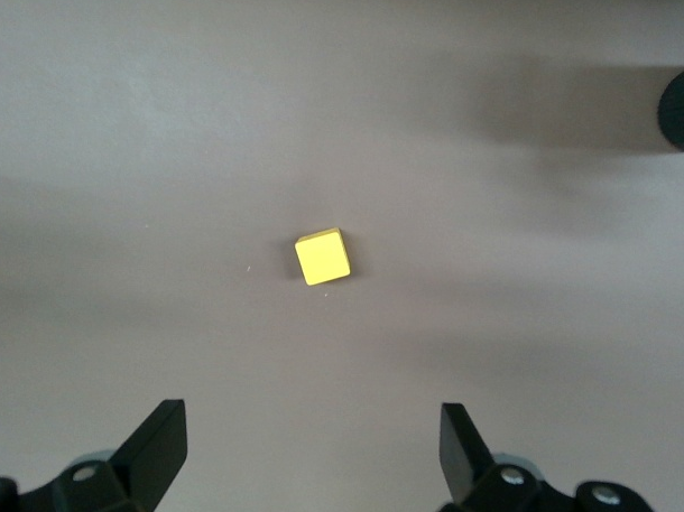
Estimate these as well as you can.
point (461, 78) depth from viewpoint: 48.7 cm
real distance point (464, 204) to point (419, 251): 7.6 cm
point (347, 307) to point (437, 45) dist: 32.0 cm
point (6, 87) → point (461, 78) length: 51.6 cm
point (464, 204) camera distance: 51.2 cm
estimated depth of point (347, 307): 53.5 cm
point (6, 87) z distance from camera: 49.1 cm
